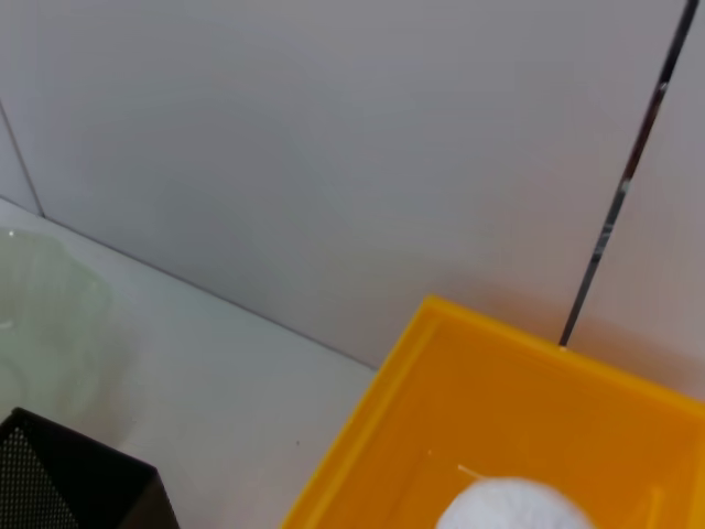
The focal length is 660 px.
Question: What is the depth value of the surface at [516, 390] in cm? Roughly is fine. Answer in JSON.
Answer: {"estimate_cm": 34}

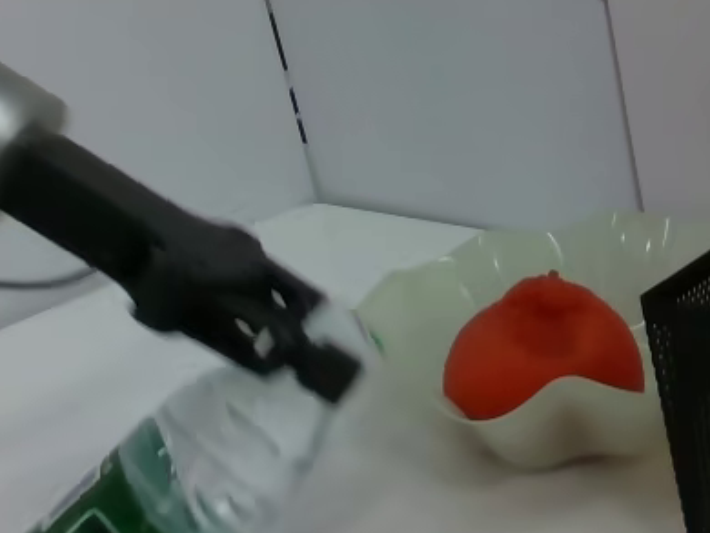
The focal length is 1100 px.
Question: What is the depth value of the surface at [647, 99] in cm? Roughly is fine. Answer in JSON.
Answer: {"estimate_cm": 64}

